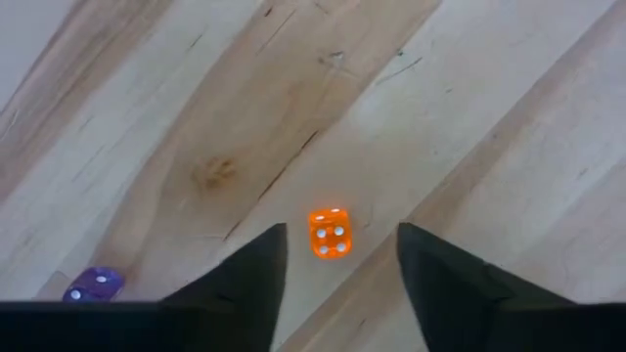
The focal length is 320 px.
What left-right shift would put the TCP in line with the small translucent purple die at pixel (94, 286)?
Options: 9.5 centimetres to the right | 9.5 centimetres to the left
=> 9.5 centimetres to the left
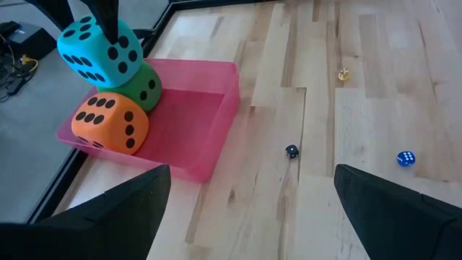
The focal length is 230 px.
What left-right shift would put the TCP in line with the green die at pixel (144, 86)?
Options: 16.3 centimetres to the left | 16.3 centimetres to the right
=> 16.3 centimetres to the left
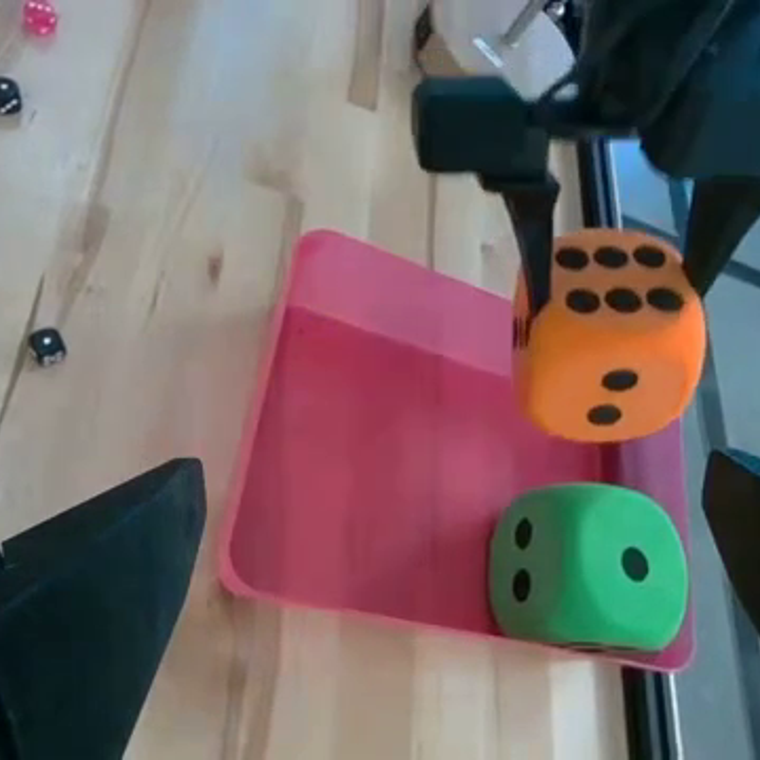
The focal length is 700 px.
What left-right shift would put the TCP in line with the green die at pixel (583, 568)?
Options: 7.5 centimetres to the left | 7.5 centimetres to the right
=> 7.5 centimetres to the right
